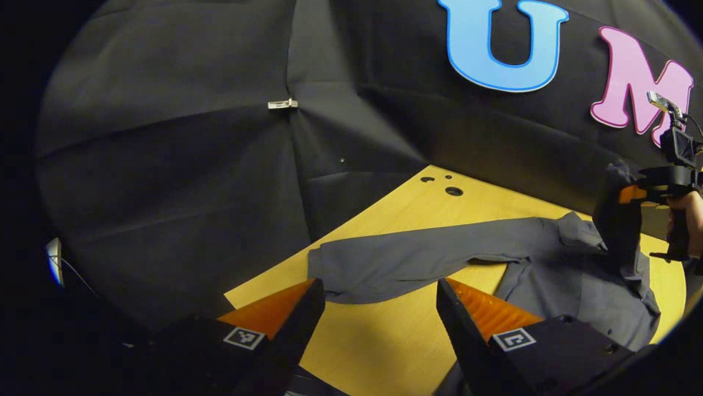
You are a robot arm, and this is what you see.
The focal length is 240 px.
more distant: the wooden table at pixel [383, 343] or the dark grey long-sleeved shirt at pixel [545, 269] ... The dark grey long-sleeved shirt
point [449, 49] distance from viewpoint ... 0.463 m
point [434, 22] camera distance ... 0.436 m
